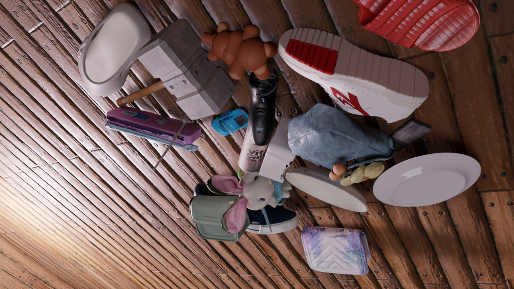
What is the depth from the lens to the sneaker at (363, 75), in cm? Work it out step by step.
Edge pixels: (278, 41), (425, 99)
Actual size across the line of sight: about 25.4 cm
Apparent size = sqrt((425 - 278)^2 + (99 - 41)^2) = 158 px
Focal length: about 370 px
Depth = focal length * actual size / apparent size = 370 * 25.4 / 158 = 59.5 cm
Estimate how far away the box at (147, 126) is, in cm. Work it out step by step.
Edge pixels: (106, 114), (198, 137)
Actual size across the line of sight: about 21.5 cm
Apparent size = sqrt((198 - 106)^2 + (137 - 114)^2) = 95 px
Depth = focal length * actual size / apparent size = 370 * 21.5 / 95 = 83.7 cm
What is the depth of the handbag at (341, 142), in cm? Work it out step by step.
Edge pixels: (295, 116), (385, 159)
Actual size across the line of sight: about 17.6 cm
Apparent size = sqrt((385 - 295)^2 + (159 - 116)^2) = 100 px
Depth = focal length * actual size / apparent size = 370 * 17.6 / 100 = 65.1 cm
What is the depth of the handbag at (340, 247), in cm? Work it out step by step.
Edge pixels: (303, 248), (369, 253)
Actual size across the line of sight: about 17.0 cm
Apparent size = sqrt((369 - 303)^2 + (253 - 248)^2) = 66 px
Depth = focal length * actual size / apparent size = 370 * 17.0 / 66 = 95.3 cm
